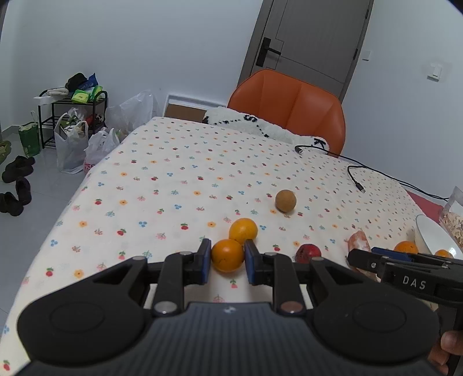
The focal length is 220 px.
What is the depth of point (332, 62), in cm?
134.9
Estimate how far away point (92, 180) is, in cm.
20.3
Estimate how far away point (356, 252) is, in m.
0.183
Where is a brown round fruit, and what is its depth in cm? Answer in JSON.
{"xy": [285, 200], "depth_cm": 24.1}
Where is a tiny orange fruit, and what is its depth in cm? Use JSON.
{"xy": [227, 253], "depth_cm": 15.5}
